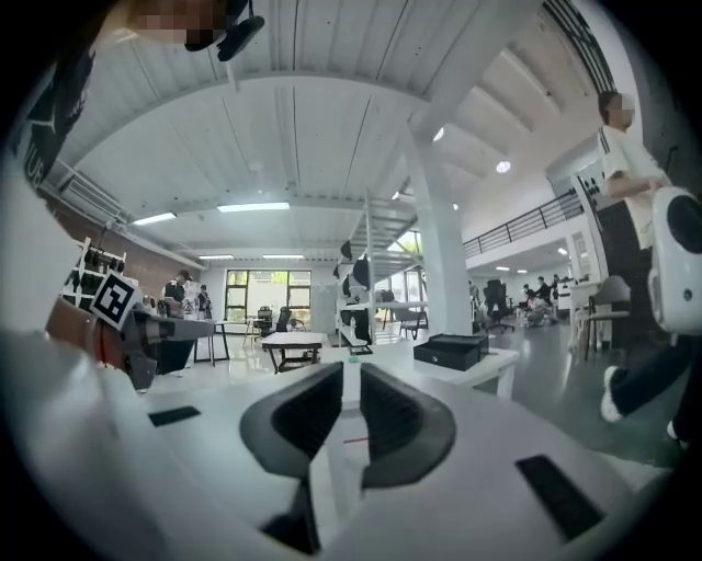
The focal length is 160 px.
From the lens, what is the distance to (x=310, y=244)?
4.442 metres

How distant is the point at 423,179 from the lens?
119.7 cm

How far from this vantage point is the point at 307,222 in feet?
11.522

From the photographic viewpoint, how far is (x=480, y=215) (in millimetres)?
5306

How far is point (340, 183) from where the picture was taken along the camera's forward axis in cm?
238.1

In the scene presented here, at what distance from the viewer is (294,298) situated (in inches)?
189.43

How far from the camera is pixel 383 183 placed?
2.146 m

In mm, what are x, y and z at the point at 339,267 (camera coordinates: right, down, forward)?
(-262, -247, 3052)

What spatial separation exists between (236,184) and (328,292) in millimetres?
3809

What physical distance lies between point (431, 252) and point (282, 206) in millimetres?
2212

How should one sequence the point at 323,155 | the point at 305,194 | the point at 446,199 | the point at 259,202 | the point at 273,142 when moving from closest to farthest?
the point at 446,199, the point at 273,142, the point at 323,155, the point at 259,202, the point at 305,194

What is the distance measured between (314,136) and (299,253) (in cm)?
341.8

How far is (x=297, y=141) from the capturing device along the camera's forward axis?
1.574 m

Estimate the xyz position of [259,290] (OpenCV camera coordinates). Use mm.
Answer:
(-2840, 297, 4579)

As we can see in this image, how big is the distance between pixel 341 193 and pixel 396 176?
1043mm

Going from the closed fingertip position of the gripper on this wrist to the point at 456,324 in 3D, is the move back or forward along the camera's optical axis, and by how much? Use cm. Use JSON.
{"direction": "forward", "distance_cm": 88.9}

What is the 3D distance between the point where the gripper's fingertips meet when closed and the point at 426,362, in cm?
64.2

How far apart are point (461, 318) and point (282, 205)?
2.612 meters

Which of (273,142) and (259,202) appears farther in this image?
(259,202)

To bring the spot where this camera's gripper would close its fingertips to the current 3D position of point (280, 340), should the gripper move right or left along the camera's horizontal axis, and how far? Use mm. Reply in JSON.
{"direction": "left", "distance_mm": 806}

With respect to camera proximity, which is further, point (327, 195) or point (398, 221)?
point (327, 195)

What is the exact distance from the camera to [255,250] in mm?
4173

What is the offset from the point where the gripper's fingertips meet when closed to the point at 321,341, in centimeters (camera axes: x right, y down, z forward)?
(-33.1, 59.4, 158.4)

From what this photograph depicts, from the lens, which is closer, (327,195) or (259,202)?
(259,202)

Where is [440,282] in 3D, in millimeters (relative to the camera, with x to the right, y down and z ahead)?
(605, 7, 1071)

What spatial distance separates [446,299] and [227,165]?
10.000ft

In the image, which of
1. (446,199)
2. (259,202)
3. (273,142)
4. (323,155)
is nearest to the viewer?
(446,199)
